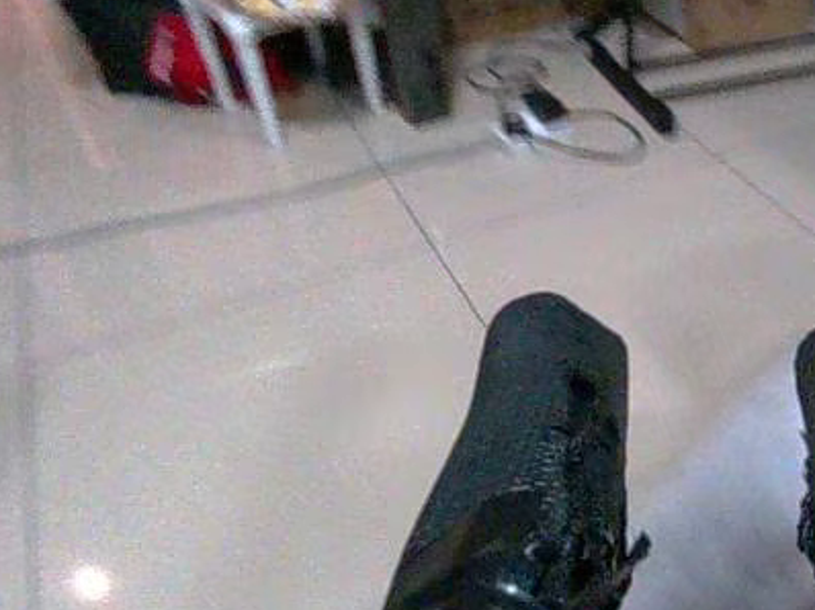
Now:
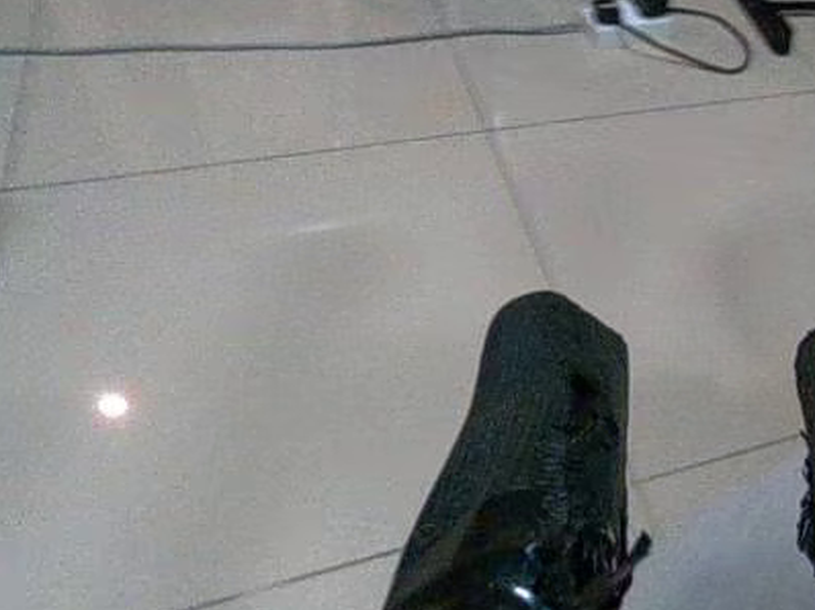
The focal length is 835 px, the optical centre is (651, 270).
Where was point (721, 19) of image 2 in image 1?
[611, 113]
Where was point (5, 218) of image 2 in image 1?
[22, 394]
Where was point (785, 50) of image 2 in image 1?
[669, 130]
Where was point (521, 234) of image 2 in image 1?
[472, 326]
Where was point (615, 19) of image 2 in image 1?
[521, 128]
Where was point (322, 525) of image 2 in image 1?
[346, 592]
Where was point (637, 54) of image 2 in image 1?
[545, 154]
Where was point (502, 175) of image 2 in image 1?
[447, 280]
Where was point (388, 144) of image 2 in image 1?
[344, 272]
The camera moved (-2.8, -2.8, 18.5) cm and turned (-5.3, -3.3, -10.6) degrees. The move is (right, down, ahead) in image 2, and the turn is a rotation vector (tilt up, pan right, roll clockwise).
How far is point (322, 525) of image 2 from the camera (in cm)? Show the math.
Same point in image 1: (346, 592)
Lens distortion: small
Without the rotation = (346, 592) rotated by (5.3, 3.3, 10.6) degrees = (363, 447)
Parallax in y = 447 - 525 = -78 px
Pixels from centre = 447 - 270 = 177 px
Depth = (focal length * move down - pixels from centre * move ahead) / parallax = (835 * (-2.8) - 177 * 18.5) / (-78) = (-2338 - 3274.5) / (-78) = -5612.5 / (-78) = 72.0 cm
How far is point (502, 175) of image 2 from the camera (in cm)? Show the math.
Same point in image 1: (447, 280)
Lens distortion: small
Without the rotation = (447, 280) rotated by (5.3, 3.3, 10.6) degrees = (505, 170)
Parallax in y = 170 - 175 = -5 px, too small to triangulate
Depth: about 105.6 cm
